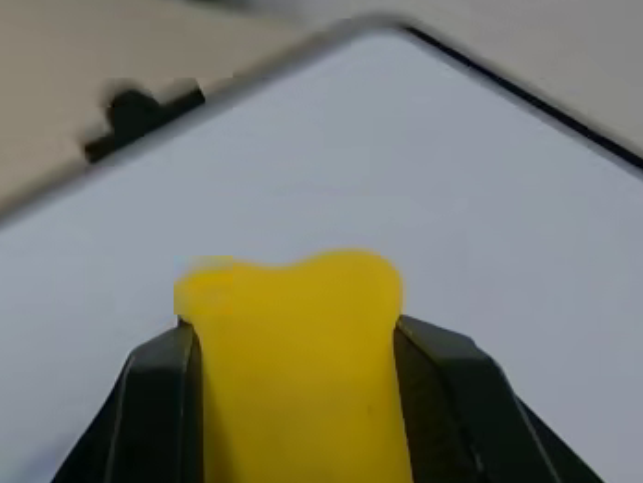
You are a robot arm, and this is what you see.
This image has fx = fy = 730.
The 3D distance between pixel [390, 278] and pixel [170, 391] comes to 3.9 cm.
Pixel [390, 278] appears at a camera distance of 10.6 cm.
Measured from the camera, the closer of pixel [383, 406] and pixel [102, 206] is pixel [383, 406].
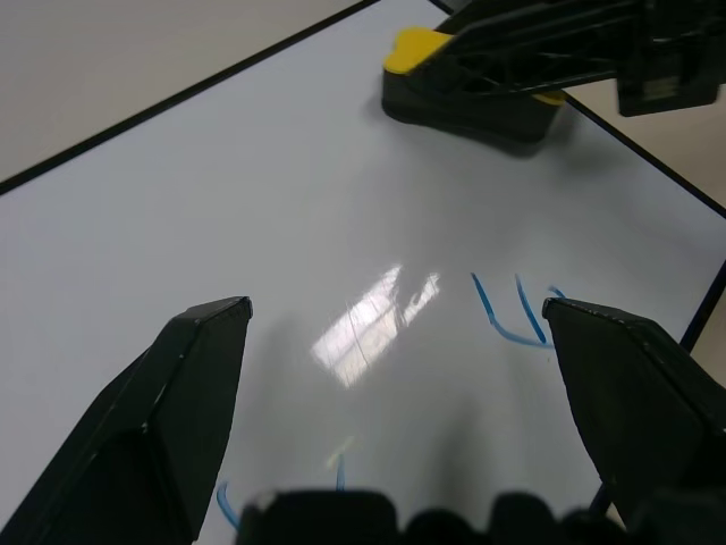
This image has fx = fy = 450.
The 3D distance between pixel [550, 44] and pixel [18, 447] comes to 19.0 cm.
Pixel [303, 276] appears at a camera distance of 15.4 cm.
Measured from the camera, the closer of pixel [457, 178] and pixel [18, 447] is pixel [18, 447].
